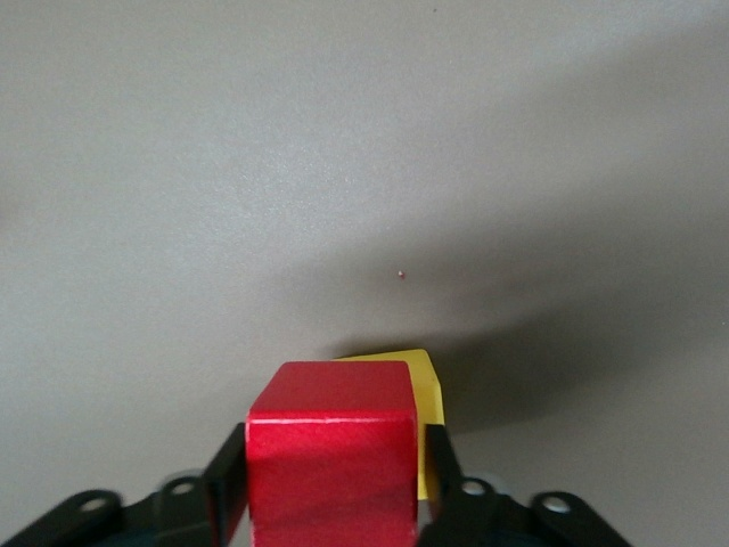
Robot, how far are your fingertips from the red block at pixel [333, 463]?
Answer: Approximately 3.7 cm.
